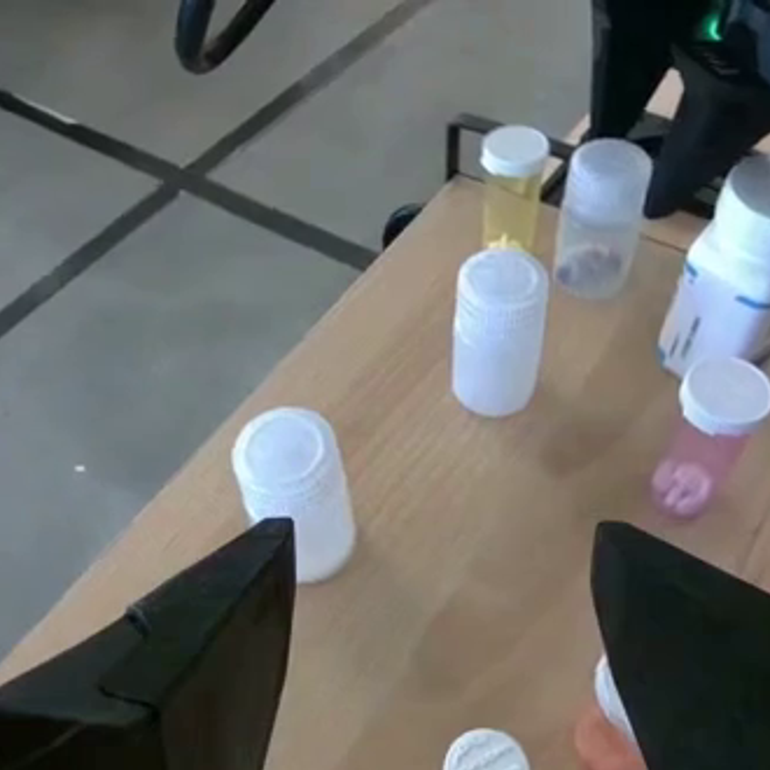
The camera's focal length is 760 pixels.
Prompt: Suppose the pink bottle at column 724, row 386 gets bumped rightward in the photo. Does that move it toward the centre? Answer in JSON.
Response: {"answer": "no"}

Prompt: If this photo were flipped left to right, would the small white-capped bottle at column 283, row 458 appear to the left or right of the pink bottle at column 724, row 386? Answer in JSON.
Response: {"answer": "right"}

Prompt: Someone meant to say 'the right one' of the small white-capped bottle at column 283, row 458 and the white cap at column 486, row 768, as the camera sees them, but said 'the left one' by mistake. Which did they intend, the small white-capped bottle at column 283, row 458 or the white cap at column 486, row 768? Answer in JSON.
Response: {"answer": "the white cap"}

